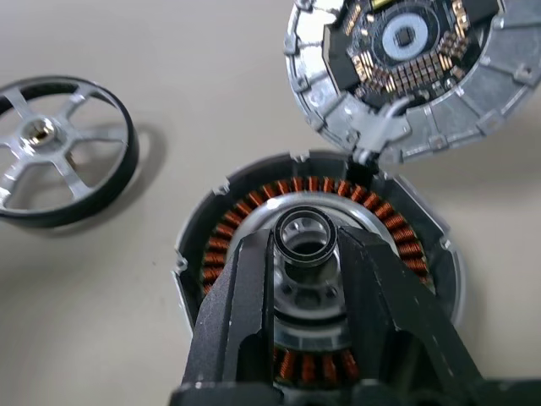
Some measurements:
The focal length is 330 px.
<question>Identify whichever of the spot at pixel (x=429, y=277) and the spot at pixel (x=40, y=160) lies farther from the camera.</question>
<answer>The spot at pixel (x=40, y=160)</answer>
<question>How far back from the lens is the spot at pixel (x=514, y=38)? (in mm) A rough figure will do.</question>
<answer>107 mm</answer>
<question>Point to any motor housing, then give the depth in mm.</question>
<answer>(x=317, y=280), 100 mm</answer>
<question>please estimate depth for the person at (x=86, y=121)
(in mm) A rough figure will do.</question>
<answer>No person in view, so I can't say.</answer>
<question>Where in the image do you see the spoked rotor, and how far from the camera (in mm)?</question>
<answer>(x=62, y=152), 170 mm</answer>
